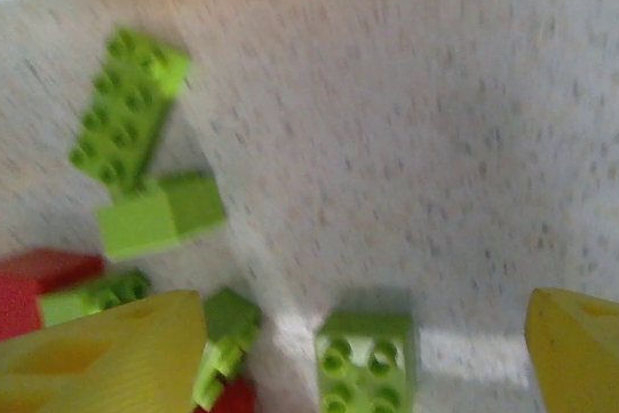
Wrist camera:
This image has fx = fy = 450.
Q: If the flat green plate at [125, 106] were pushed sideways toward the image's middle, would it go left or right?
A: Right.
Q: Facing the same way as the lens, would the flat green plate at [125, 106] be off to your right or left?
A: Left.
